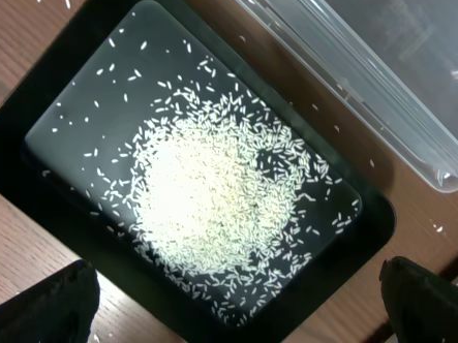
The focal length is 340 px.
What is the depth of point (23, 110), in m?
0.245
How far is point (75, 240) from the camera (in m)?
0.267
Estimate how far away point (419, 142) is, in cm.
27.4
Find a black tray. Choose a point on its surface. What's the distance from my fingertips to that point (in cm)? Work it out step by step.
Where the fingertips would meet: pixel (233, 276), depth ≈ 9.5 cm
Black tray: pixel (10, 166), depth ≈ 26.2 cm
Ahead = object depth - fingertip depth = 26.2 - 9.5 = 16.7 cm
Right of the fingertips ≈ -17.7 cm
Down from the fingertips ≈ -2.6 cm
Straight-line distance = sqrt(ahead^2 + right^2 + down^2) = sqrt(16.7^2 + (-17.7)^2 + (-2.6)^2) = 24.5 cm
